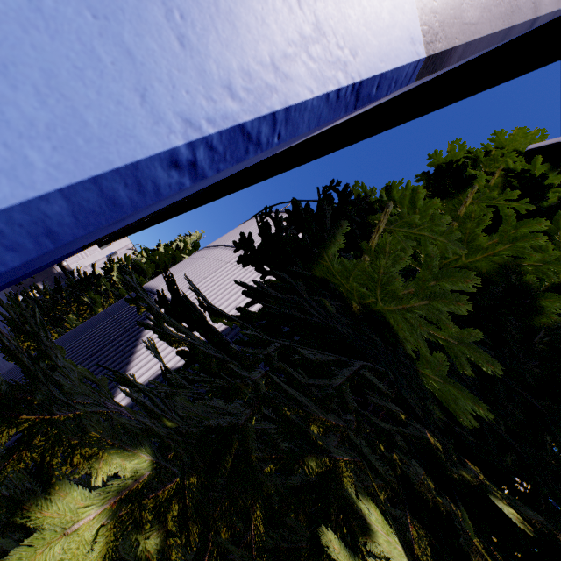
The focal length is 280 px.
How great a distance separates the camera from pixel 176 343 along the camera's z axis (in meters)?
3.10

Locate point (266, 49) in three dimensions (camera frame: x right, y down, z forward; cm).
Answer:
(-2, -39, 47)

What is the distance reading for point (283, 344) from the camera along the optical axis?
4.33 m

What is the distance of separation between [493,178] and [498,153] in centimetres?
430

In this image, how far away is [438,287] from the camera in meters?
1.56

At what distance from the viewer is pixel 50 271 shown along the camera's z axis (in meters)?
37.1

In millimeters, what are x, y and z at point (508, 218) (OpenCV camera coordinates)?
(1898, -514, 2332)

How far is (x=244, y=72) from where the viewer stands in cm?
45

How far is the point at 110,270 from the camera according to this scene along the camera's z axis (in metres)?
21.0

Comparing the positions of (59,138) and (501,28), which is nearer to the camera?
(59,138)

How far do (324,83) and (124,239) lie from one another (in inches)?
1906

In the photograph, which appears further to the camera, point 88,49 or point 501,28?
point 501,28

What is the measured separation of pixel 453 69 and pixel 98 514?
6.70 metres

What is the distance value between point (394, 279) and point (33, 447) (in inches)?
86.3

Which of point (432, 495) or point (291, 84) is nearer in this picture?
point (291, 84)

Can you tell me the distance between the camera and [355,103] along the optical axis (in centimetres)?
70

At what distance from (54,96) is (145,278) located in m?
24.2

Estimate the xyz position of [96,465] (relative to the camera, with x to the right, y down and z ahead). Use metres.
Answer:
(-1.05, 1.06, 1.60)

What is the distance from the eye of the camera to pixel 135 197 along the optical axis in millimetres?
382

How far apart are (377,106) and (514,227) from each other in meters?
4.45

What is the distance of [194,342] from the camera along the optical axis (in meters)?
3.52

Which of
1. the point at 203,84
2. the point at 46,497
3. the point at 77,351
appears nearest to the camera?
the point at 203,84

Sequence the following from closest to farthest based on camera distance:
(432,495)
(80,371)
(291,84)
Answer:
(291,84)
(80,371)
(432,495)
